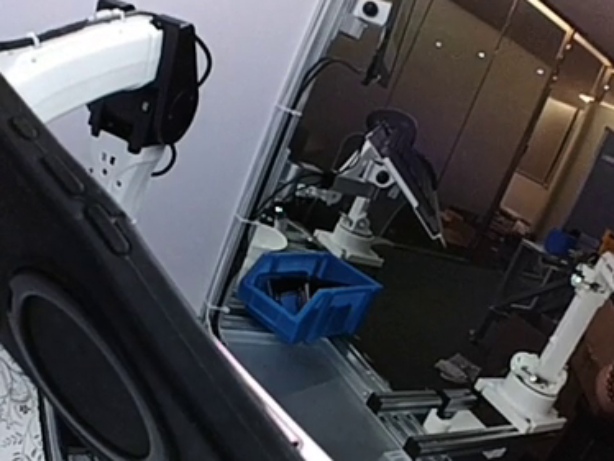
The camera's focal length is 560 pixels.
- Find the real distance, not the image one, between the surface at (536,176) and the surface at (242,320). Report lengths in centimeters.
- 432.0 centimeters
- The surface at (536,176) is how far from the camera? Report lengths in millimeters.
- 4680 millimeters
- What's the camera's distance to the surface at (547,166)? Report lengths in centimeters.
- 468.1 centimeters
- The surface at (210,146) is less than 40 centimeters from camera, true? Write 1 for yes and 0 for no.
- 0
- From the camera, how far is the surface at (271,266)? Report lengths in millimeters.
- 1040 millimeters
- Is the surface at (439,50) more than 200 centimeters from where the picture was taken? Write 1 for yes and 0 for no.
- 1
